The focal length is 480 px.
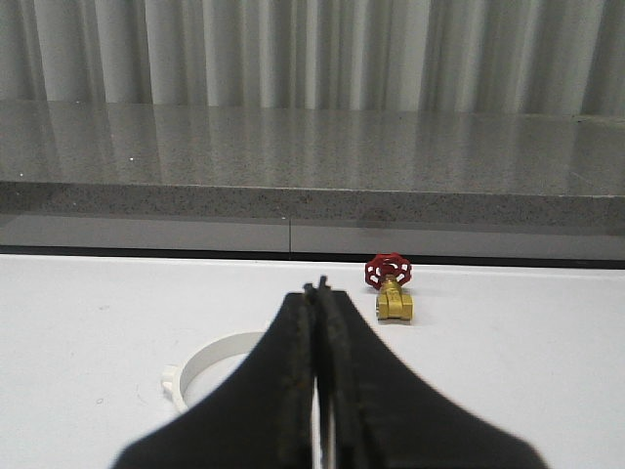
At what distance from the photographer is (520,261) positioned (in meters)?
0.602

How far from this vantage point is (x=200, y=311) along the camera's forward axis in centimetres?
49.7

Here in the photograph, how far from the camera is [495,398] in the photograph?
1.259ft

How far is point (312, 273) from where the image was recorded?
57.7cm

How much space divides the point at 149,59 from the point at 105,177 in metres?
0.569

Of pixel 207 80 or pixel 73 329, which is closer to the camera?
pixel 73 329

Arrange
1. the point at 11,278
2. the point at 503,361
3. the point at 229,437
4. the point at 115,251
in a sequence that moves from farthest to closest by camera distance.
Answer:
the point at 115,251 → the point at 11,278 → the point at 503,361 → the point at 229,437

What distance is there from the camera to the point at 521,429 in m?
0.354

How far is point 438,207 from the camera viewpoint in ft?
1.883

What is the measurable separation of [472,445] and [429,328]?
431 millimetres

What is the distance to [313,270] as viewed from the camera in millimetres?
585

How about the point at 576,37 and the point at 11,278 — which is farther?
the point at 576,37

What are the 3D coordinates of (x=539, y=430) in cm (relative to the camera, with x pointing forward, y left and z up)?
(35.2, -16.5, -15.9)

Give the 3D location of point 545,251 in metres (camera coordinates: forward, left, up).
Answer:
(0.596, -0.287, -0.048)

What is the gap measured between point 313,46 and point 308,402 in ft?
3.423

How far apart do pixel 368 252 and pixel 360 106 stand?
22.41 inches

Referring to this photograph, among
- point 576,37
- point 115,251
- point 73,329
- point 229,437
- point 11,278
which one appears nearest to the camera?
point 229,437

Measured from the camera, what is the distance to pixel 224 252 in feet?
2.009

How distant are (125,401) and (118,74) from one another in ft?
2.943

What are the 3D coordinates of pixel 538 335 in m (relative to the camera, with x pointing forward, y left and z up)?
(0.464, -0.217, -0.118)

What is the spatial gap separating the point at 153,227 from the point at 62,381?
0.237m

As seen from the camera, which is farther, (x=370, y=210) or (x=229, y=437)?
(x=370, y=210)

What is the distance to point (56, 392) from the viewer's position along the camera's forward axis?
383mm
